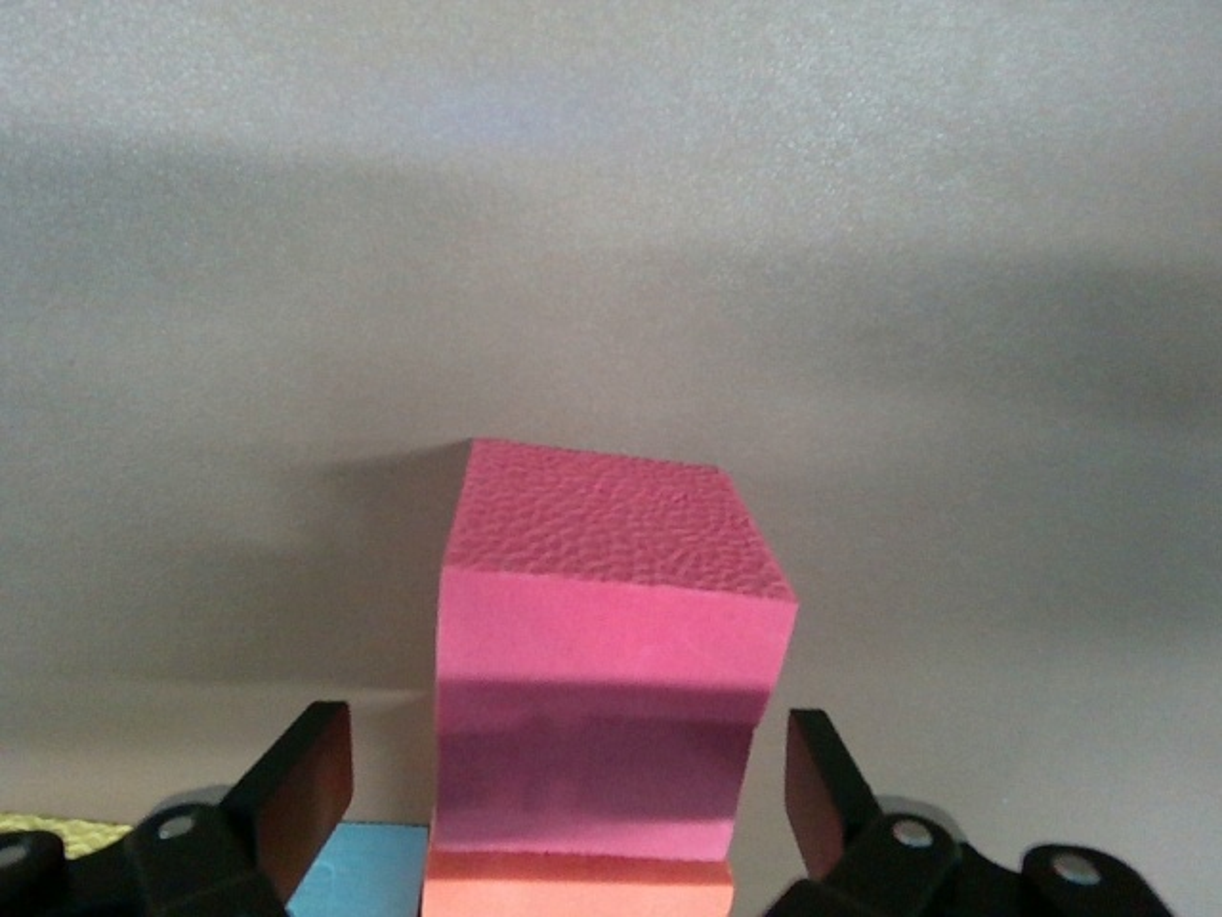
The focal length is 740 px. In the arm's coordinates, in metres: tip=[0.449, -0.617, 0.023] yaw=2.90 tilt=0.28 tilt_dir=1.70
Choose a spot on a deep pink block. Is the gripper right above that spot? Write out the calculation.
Deep pink block: at (621, 606)
Going straight down, the gripper lands at: (570, 746)
Gap right in the picture ≈ 0.010 m
Gap up in the picture ≈ 0.051 m
Picture right, in the arm's axes = (cos(yaw), sin(yaw)) = (cos(2.90), sin(2.90)) = (-0.971, 0.239)
Picture up, in the arm's axes = (-sin(yaw), cos(yaw)) = (-0.239, -0.971)
Move = gap right × picture right + gap up × picture up = 0.010 × (-0.971, 0.239) + 0.051 × (-0.239, -0.971) = (-0.022, -0.047) m
Goal = tip + move = (0.449, -0.617) + (-0.022, -0.047) = (0.427, -0.664) m
Length of the move = √((-0.022)² + (-0.047)²) = 0.052 m
Lined up (within 0.02 m)? 0.052 ≥ 0.02, so no
